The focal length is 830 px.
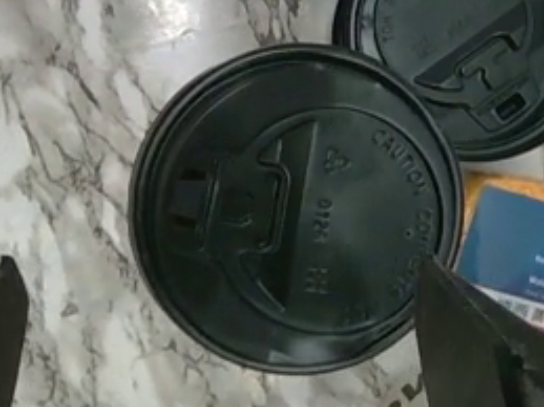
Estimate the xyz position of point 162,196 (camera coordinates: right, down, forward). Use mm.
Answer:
(-28, -2, 208)

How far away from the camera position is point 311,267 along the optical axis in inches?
8.54

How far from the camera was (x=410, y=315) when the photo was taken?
0.729ft

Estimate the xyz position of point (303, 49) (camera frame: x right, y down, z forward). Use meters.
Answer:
(0.008, -0.040, 0.213)

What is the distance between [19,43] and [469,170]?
18.0cm

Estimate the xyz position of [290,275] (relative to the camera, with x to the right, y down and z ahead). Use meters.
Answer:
(0.005, 0.019, 0.216)

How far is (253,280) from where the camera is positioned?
215 mm

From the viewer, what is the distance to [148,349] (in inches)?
13.13

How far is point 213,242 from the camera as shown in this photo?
212 millimetres

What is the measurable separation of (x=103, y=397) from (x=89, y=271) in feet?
0.171

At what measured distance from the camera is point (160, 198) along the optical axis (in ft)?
0.683

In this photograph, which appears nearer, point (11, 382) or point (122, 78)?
point (11, 382)

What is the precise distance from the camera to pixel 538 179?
323 mm

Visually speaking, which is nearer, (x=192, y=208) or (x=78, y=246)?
(x=192, y=208)

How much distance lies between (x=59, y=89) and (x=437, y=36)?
144mm

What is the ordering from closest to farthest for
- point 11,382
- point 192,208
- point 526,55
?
point 11,382
point 192,208
point 526,55

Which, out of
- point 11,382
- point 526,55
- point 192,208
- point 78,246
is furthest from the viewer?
point 78,246

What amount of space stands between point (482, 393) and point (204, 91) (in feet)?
0.402

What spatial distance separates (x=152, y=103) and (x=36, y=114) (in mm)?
45

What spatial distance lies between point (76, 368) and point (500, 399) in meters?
0.256

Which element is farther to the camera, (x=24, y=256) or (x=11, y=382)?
(x=24, y=256)

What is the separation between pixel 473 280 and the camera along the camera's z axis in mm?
313

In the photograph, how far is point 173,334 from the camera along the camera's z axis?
334 mm
